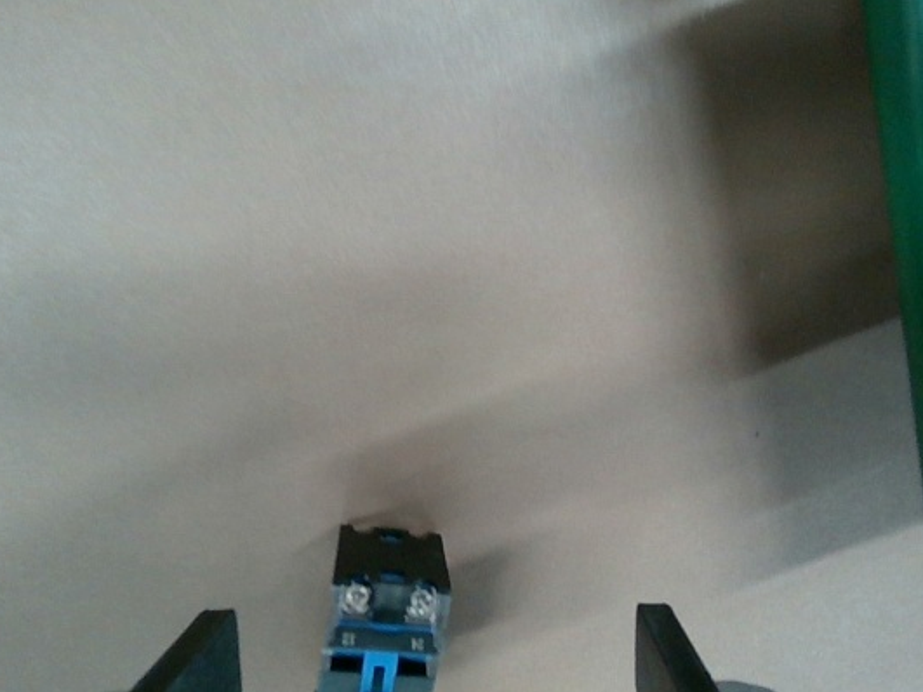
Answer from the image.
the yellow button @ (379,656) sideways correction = Left: 1.5 cm
